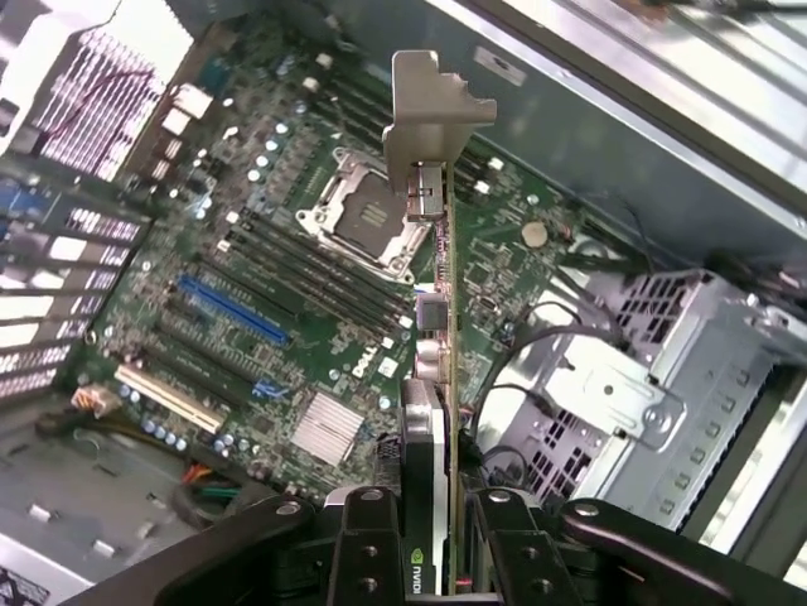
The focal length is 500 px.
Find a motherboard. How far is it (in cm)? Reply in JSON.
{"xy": [250, 340], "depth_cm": 38.1}
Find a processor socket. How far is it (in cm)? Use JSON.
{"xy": [357, 217], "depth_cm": 37.8}
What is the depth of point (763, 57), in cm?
41.8
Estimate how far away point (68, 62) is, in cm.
23.9
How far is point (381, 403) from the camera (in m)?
0.379
